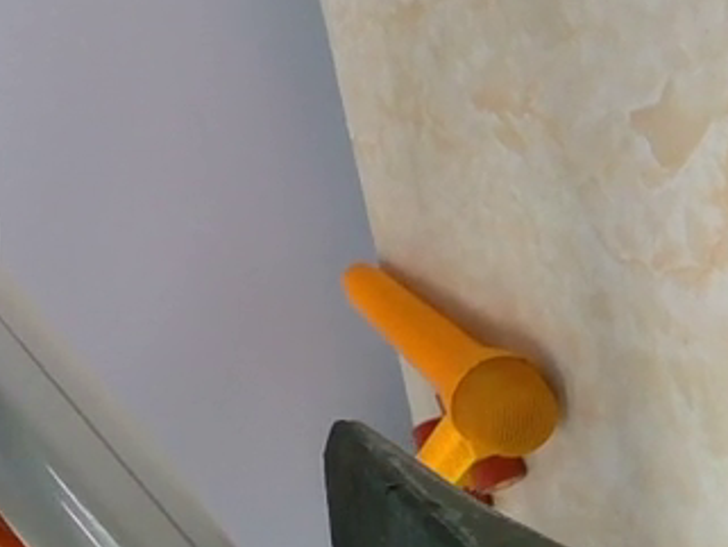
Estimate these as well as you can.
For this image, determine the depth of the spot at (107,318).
approximately 69.8 cm
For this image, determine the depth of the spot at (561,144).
approximately 45.2 cm
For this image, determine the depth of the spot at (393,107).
approximately 60.7 cm
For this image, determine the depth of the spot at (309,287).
approximately 74.7 cm
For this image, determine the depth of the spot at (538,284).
approximately 50.2 cm
